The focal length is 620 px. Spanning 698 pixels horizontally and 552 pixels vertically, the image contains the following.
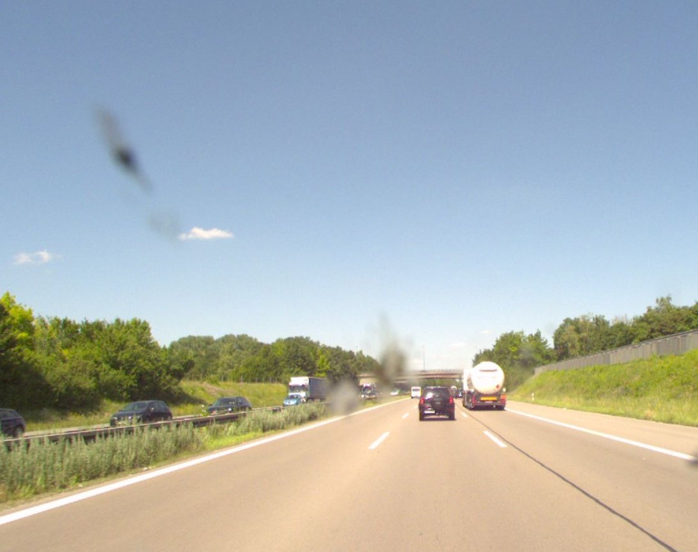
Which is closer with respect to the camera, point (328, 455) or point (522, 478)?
point (522, 478)

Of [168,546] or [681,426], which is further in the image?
[681,426]

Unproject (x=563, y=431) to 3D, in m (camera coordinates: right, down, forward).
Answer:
(7.61, 5.37, 20.60)

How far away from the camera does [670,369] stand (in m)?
40.4

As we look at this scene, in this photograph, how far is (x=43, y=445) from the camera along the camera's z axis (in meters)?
11.3

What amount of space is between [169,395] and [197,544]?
6859 cm

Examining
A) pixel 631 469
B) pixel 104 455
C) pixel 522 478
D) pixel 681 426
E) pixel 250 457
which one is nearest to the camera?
pixel 522 478

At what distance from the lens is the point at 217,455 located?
48.9 ft

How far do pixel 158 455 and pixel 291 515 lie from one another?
27.5ft

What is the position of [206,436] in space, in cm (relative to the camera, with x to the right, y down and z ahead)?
(-421, 482, 1874)

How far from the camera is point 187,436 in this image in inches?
640

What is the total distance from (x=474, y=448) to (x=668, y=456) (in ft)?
15.6

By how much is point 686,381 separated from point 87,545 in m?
38.2

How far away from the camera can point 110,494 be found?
9456mm

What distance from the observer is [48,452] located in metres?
11.1

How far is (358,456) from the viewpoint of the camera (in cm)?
1395

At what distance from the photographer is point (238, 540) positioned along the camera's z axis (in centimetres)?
610

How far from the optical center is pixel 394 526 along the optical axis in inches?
257

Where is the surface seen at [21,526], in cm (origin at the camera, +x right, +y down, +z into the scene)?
(-379, 292, 735)

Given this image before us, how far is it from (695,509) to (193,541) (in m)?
5.82

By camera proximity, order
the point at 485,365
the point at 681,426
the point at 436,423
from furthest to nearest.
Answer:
the point at 485,365 > the point at 436,423 > the point at 681,426

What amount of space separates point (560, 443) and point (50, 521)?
41.3 feet

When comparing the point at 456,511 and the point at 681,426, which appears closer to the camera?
the point at 456,511
